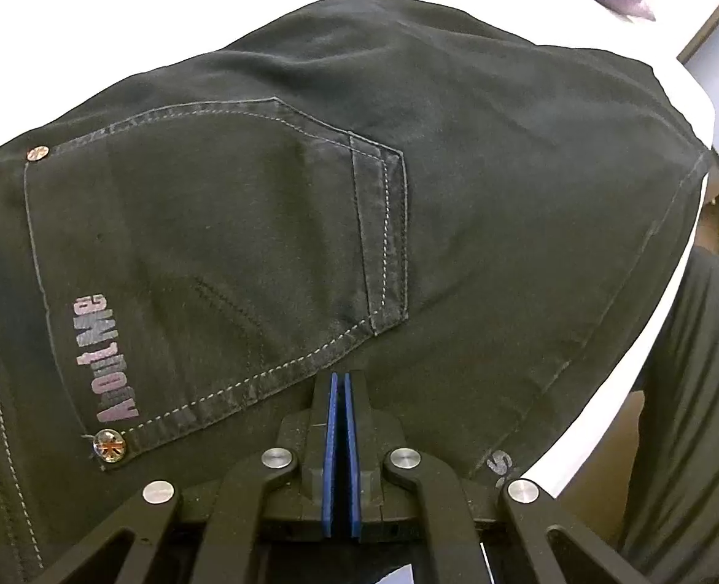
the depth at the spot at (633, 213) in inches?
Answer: 7.2
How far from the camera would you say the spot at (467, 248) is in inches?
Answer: 6.1
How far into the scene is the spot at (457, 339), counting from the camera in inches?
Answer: 5.4
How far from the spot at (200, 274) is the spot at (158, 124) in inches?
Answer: 2.7
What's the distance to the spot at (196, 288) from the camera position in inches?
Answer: 4.6
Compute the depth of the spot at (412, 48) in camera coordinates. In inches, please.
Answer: 7.3
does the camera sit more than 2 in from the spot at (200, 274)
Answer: yes
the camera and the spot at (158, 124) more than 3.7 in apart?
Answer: yes
